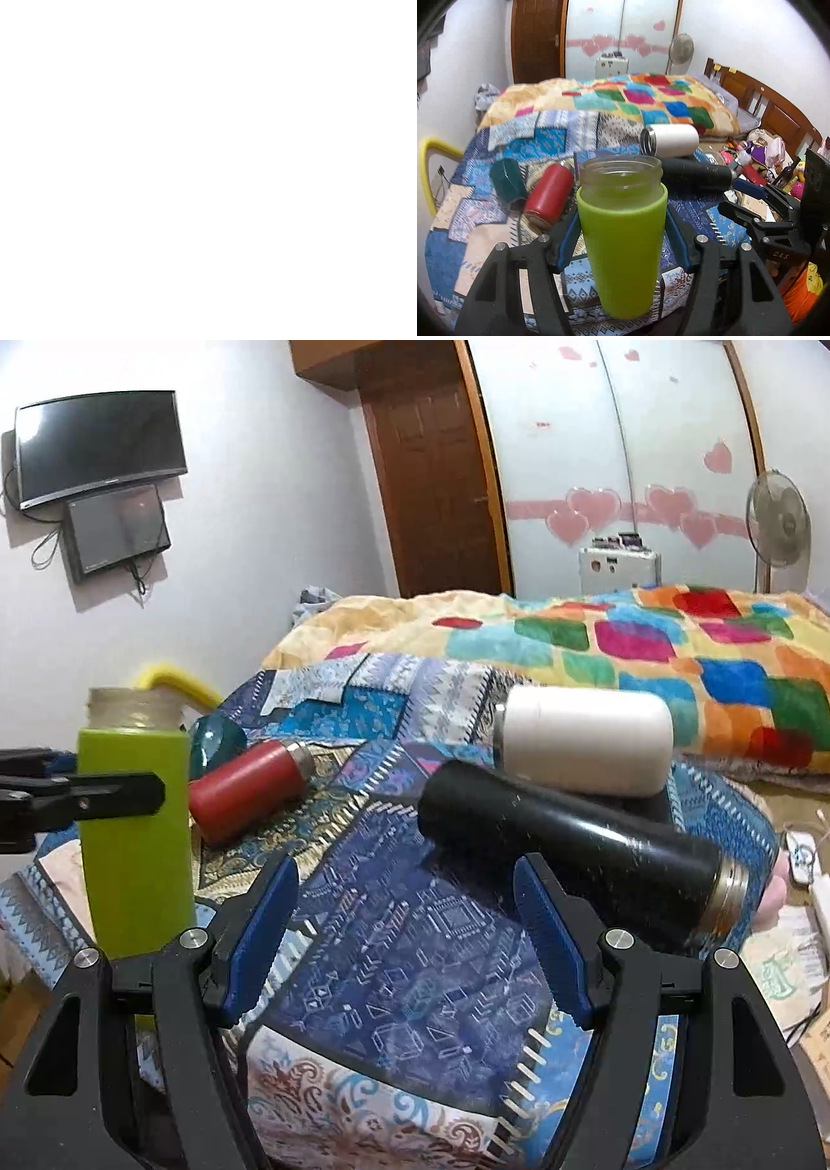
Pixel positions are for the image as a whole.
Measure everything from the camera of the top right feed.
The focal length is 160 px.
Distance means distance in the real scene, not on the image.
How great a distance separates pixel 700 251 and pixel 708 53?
6.578 ft

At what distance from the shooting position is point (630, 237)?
0.269 feet

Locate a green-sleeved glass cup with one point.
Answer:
[623, 248]

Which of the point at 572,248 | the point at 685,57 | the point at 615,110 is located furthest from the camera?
the point at 685,57

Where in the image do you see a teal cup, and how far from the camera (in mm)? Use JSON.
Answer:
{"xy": [507, 177], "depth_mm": 232}

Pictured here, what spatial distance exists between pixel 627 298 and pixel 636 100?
0.793 meters

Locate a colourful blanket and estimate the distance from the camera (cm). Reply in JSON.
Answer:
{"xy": [637, 103], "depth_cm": 74.1}

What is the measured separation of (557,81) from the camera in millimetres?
877

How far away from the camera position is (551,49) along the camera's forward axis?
181.7 centimetres

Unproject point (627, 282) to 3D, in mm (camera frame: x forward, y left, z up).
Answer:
(93, -2, -84)

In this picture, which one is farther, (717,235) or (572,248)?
(717,235)

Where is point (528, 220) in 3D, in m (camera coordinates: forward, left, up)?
(0.214, 0.155, -0.086)

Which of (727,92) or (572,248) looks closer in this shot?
(572,248)

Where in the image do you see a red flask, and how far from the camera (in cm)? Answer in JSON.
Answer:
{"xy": [548, 194], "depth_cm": 22.7}

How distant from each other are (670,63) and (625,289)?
226.4 cm

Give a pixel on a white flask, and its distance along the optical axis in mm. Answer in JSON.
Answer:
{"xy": [671, 139], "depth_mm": 347}

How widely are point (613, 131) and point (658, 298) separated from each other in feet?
1.782

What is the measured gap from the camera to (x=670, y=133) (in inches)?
13.69

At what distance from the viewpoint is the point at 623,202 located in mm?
80

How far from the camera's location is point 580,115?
548 mm

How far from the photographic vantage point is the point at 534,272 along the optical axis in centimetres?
4.7

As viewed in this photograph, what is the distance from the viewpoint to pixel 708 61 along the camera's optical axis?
126.8cm
